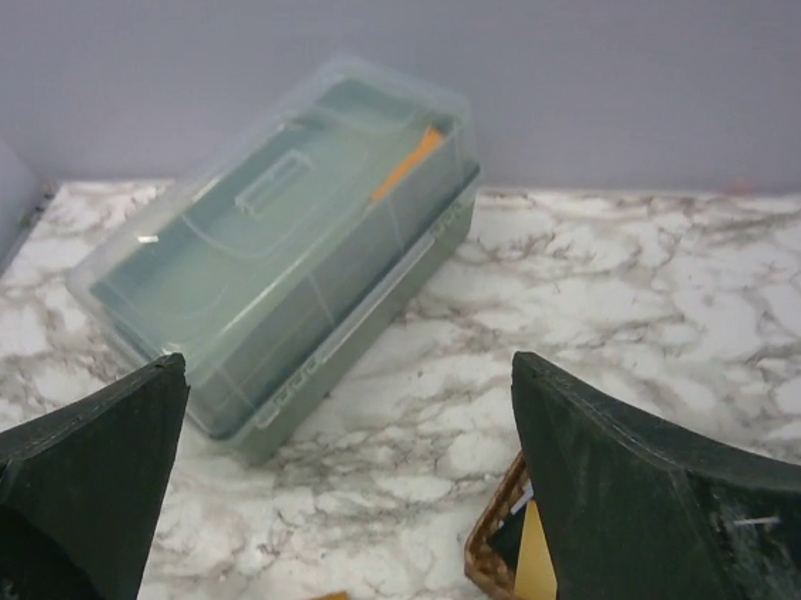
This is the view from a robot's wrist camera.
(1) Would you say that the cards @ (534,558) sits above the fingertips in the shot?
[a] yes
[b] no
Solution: b
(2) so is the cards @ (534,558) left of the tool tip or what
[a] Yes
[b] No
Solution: b
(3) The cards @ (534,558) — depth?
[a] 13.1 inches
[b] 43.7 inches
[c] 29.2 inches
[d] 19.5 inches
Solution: d
